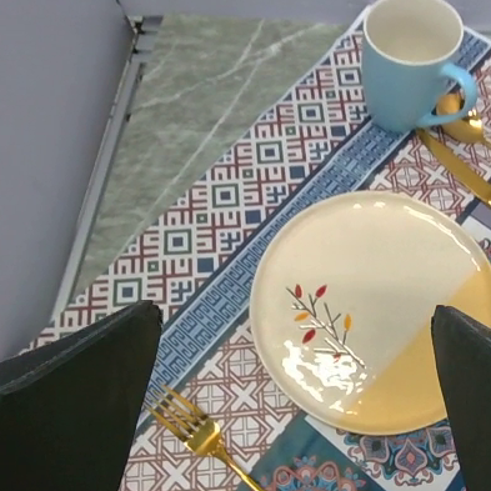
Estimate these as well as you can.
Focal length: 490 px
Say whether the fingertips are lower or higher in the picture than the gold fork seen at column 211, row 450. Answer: higher
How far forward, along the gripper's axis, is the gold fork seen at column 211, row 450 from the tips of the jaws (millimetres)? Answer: approx. 42 mm
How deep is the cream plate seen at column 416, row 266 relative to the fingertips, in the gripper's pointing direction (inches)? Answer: approx. 7.2 in
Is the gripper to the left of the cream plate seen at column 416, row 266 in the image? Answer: yes
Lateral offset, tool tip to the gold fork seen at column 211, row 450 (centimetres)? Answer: left 7.4 cm
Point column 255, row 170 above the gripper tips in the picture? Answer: yes
